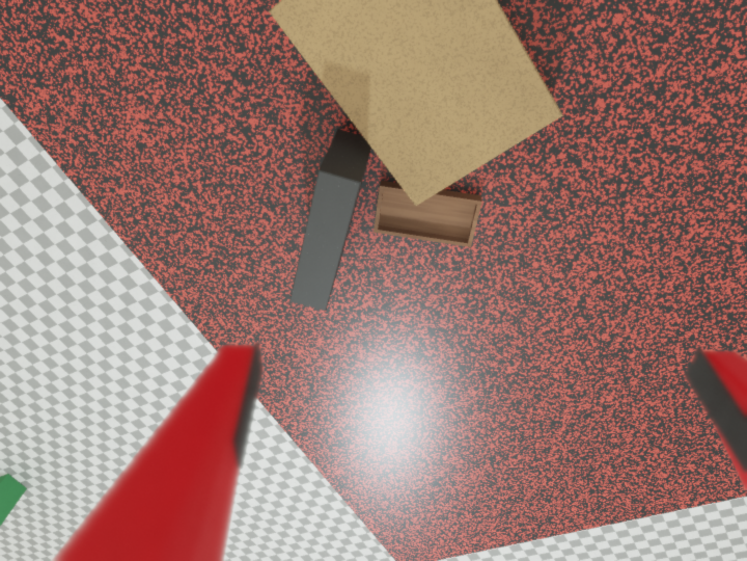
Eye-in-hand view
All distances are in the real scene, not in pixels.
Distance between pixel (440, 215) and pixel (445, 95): 12 centimetres
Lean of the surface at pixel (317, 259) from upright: 90 deg
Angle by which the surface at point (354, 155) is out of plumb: 0 deg
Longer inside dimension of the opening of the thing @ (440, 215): 8 centimetres
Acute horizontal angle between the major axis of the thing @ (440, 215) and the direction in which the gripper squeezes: 5 deg
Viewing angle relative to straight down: 34 deg
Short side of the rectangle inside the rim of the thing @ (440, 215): 4 centimetres
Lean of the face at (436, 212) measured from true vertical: 90 deg
